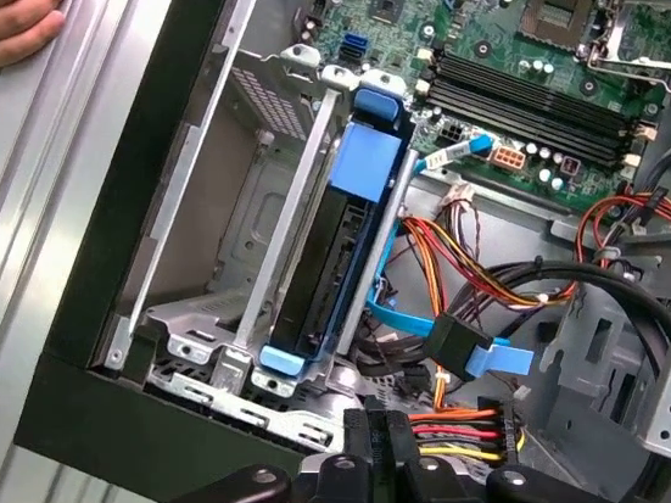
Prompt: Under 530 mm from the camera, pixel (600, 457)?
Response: yes

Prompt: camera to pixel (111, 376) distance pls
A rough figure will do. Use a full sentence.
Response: The depth at pixel (111, 376) is 179 mm.

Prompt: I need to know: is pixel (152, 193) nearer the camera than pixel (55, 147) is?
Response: yes

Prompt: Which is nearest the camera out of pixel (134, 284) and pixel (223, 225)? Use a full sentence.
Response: Of the two, pixel (134, 284) and pixel (223, 225), the one nearest the camera is pixel (134, 284).

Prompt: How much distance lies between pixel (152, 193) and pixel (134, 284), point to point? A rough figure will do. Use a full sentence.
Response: Pixel (152, 193) and pixel (134, 284) are 37 mm apart.

